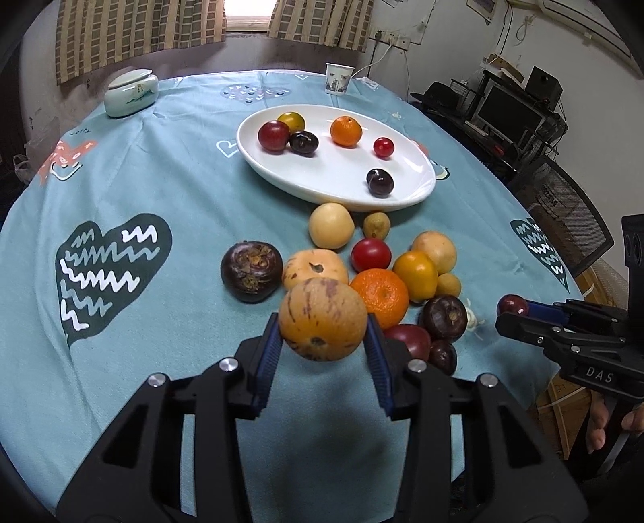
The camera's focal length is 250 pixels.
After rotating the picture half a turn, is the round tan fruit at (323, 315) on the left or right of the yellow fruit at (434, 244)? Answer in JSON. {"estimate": "right"}
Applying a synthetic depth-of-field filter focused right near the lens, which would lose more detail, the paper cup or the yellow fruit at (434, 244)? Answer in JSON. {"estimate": "the paper cup"}
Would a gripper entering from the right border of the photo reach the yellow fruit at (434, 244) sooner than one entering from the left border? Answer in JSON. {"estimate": "yes"}
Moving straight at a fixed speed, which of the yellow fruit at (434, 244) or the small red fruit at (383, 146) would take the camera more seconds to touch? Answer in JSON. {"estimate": "the small red fruit"}
